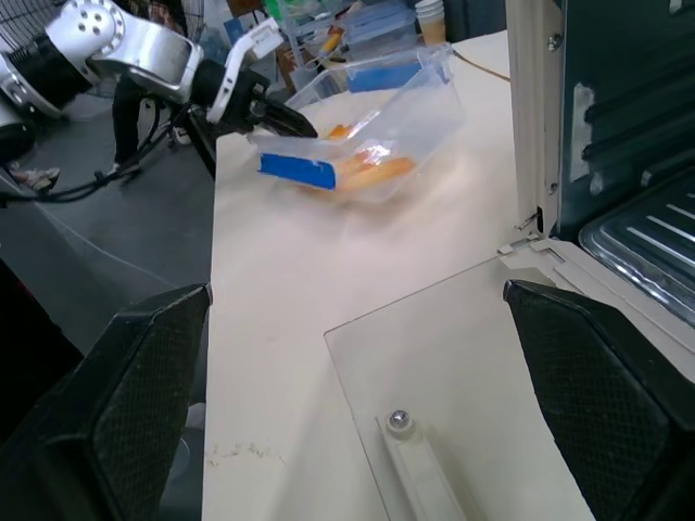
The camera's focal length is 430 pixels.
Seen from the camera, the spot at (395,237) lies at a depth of 35.1 cm.
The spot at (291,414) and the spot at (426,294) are 11.5 cm apart.
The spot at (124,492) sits 6.1 cm from the camera.
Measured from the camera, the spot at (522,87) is 21.0 cm away.
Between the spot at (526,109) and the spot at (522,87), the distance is 1.2 cm.
